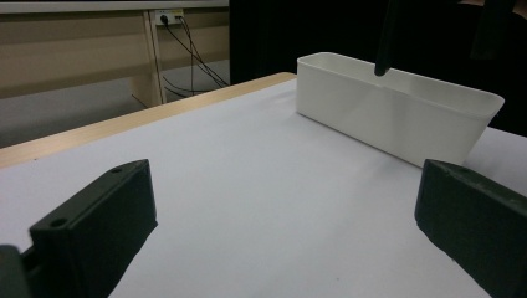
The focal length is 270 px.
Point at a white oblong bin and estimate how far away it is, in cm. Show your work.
Pixel: (398, 104)
Edge pixels: (297, 89), (480, 136)
Size in the image = sqrt((480 - 297)^2 + (136 - 89)^2) = 189 px
Physical size: about 25.8 cm
Distance = focal length * physical size / size in the image = 270 * 25.8 / 189 = 36.9 cm
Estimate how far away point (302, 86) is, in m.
0.450
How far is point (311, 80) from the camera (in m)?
0.432
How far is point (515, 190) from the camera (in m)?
0.347
